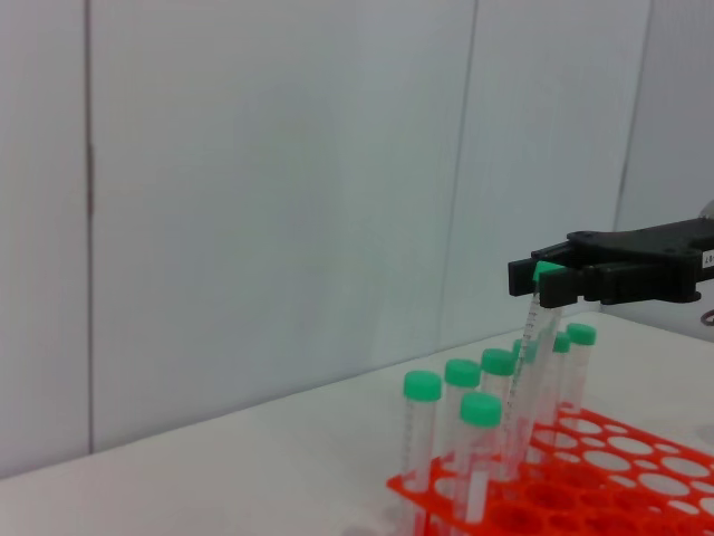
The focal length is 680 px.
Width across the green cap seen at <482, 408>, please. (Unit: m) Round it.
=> 0.02
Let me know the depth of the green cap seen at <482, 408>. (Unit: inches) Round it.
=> 14
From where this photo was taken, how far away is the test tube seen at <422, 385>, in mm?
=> 367
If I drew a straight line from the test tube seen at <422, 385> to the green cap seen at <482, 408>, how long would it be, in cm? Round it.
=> 4
